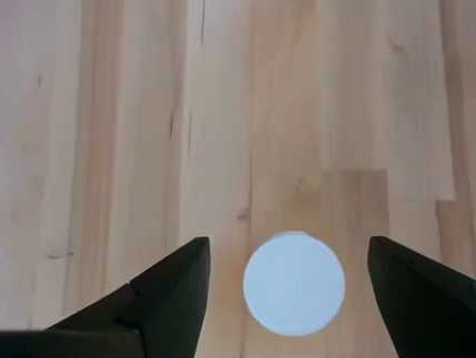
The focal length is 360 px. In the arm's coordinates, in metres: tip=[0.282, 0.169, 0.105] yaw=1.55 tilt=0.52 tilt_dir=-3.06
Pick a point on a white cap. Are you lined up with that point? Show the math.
White cap: pixel (294, 275)
Spot straight below the gripper: (294, 256)
Offset right in the picture ≈ 0.000 m
Offset up in the picture ≈ -0.009 m
Picture right, in the arm's axes = (cos(yaw), sin(yaw)) = (cos(1.55), sin(1.55)) = (0.021, 1.000)
Picture up, in the arm's axes = (-sin(yaw), cos(yaw)) = (-1.000, 0.021)
Move = offset right × picture right + offset up × picture up = 0.000 × (0.021, 1.000) + (-0.009) × (-1.000, 0.021) = (0.009, 0.000) m
New position = tip + move = (0.282, 0.169) + (0.009, 0.000) = (0.291, 0.169) m
Length of the move = √(0.009² + 0.000²) = 0.009 m
Lined up (within 0.02 m)? 0.009 < 0.02, so yes
